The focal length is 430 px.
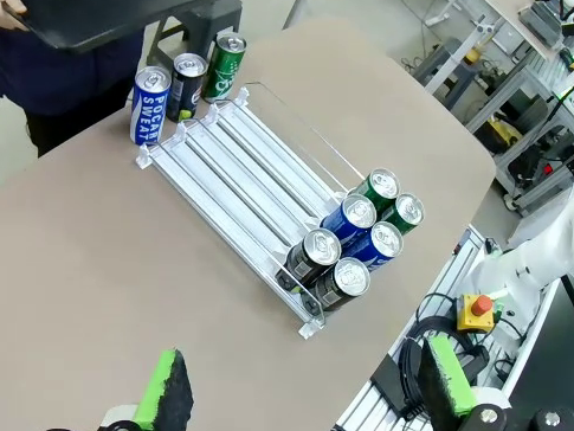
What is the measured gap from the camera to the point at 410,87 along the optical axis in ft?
3.300

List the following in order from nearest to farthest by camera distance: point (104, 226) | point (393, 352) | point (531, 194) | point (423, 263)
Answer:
point (104, 226) → point (423, 263) → point (393, 352) → point (531, 194)

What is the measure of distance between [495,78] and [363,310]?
2895mm

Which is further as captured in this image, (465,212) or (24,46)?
(465,212)

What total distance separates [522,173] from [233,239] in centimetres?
228.6

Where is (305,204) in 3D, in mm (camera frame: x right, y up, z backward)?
(32, 19, -715)

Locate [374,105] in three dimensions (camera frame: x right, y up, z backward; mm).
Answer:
(194, 242, -916)

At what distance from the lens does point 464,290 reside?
967 mm

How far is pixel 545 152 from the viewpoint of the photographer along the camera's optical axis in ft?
7.570

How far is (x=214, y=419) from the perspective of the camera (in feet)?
1.691

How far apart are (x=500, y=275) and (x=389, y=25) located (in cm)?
256.9

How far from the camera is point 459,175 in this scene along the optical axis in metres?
0.921

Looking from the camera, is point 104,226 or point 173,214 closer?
point 104,226

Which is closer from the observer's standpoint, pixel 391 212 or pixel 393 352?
pixel 391 212

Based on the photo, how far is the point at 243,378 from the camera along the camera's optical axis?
0.555 metres

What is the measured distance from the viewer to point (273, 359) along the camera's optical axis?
1.916 ft

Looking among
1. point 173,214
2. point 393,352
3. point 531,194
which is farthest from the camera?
point 531,194

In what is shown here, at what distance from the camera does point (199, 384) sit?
1.742ft

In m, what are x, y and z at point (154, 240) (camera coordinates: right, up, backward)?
(-0.191, -0.036, -0.599)

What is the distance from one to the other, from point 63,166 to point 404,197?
51.7 centimetres

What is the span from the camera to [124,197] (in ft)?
2.008

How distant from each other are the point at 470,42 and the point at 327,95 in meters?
1.447

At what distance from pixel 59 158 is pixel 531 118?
271.2 cm
